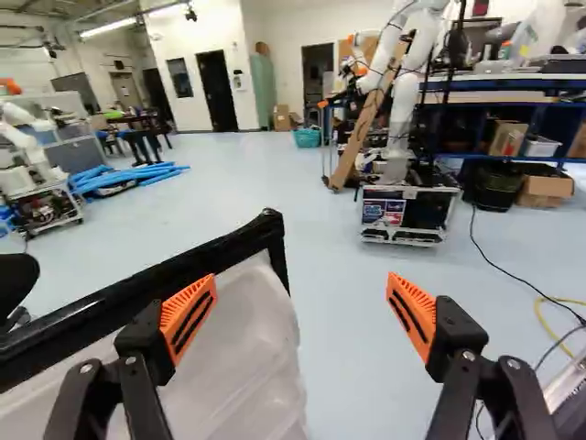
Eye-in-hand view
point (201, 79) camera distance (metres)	5.91
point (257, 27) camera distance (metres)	5.48
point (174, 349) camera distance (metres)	0.12
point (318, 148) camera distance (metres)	4.12
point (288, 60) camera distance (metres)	5.72
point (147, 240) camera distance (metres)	1.82
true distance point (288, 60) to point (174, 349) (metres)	7.22
